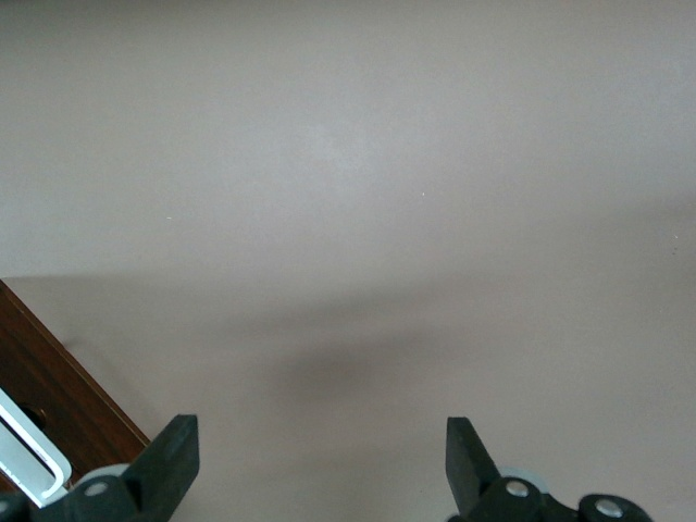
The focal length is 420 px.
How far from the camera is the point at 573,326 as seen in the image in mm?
581

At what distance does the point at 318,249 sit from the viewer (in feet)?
1.82

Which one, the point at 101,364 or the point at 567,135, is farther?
the point at 101,364

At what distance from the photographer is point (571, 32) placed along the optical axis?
0.51 metres

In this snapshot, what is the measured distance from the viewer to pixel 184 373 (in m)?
0.58

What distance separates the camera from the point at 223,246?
551mm

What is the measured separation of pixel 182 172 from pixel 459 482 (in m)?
0.51

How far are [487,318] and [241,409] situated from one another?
0.36 meters

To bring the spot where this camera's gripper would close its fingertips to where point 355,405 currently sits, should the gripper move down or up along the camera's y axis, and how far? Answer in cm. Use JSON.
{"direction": "down", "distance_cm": 14.2}

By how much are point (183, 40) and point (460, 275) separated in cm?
45.5

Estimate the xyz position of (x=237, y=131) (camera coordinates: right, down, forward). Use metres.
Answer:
(-0.142, -0.170, 0.526)

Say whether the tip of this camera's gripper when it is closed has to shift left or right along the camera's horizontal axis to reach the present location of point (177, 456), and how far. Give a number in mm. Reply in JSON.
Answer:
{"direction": "left", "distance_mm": 41}

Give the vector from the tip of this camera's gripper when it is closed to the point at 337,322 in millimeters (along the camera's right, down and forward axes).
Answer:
(-6, 23, 409)

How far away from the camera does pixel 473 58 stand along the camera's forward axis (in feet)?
1.70

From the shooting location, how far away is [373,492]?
618 mm

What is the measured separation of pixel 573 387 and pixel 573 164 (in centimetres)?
31.0

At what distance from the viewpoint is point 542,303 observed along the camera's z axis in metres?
0.57

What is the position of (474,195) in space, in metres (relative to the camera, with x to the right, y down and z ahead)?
(0.160, -0.093, 0.547)

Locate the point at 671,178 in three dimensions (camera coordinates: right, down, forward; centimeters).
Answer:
(41.9, -11.5, 54.8)

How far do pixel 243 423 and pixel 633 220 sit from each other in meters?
0.60

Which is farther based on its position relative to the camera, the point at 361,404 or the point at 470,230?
the point at 361,404

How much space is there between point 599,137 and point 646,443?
0.45 m

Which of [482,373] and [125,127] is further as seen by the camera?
[482,373]

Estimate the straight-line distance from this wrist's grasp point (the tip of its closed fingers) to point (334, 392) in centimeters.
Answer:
44.4

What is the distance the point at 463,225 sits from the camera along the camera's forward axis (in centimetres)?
55.4
